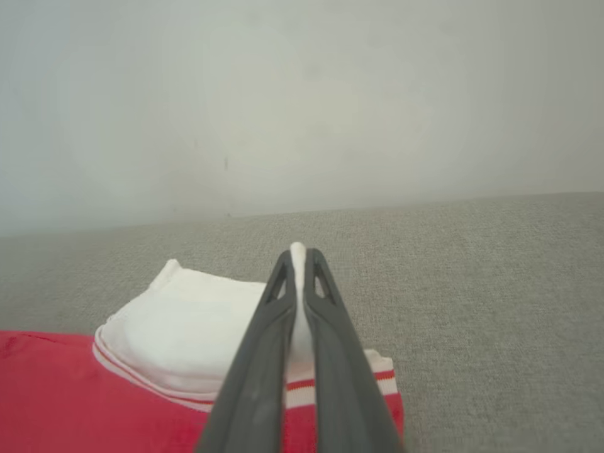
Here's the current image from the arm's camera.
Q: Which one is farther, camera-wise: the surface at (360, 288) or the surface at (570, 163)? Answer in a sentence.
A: I'd go with the surface at (570, 163).
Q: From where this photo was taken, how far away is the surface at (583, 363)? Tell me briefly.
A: Maybe 0.146m.
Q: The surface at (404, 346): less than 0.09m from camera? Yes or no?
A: no
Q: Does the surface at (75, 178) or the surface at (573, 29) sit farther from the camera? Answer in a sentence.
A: My answer is the surface at (75, 178).
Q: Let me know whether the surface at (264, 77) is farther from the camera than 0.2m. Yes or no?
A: yes
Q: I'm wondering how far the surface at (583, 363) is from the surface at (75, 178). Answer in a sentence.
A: I'd say 0.669m.
